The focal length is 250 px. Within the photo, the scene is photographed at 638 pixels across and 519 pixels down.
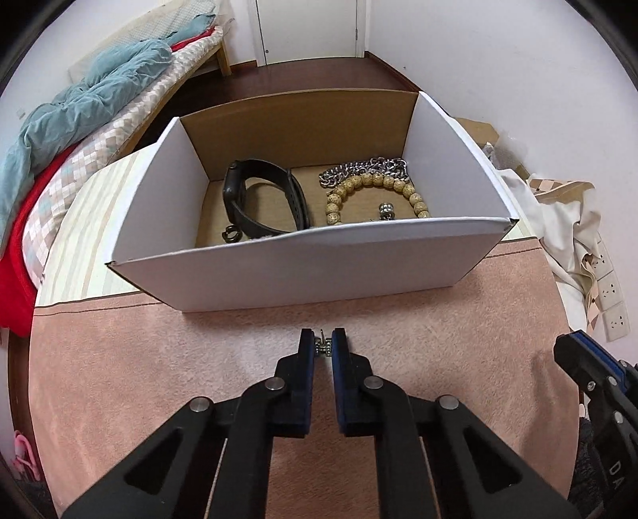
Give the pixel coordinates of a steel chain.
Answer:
[364, 167]

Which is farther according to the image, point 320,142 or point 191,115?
point 320,142

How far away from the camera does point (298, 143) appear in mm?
167

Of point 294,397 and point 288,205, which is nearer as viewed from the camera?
point 294,397

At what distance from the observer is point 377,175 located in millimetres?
173

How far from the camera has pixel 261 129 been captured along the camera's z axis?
152 millimetres

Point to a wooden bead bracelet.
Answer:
[374, 190]

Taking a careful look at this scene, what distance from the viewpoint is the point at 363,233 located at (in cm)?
8.0

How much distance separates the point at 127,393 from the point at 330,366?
0.473ft

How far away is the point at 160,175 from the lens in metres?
0.115

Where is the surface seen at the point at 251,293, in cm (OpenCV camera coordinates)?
(-3.4, 1.1, 11.6)

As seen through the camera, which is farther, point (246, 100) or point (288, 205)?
point (288, 205)

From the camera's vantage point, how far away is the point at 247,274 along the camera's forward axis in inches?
3.79

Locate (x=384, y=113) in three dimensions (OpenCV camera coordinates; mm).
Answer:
(46, -115, 147)

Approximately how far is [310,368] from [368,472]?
3.00 inches

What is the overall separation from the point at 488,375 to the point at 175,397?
19.5 cm

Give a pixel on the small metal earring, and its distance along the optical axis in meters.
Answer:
[322, 345], 0.130 meters

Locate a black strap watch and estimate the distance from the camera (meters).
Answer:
(258, 201), 0.175 meters

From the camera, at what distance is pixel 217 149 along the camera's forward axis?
0.524 feet

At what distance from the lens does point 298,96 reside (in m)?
0.132

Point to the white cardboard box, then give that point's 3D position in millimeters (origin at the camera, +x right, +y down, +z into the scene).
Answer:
(310, 268), at (-4, -1, 97)
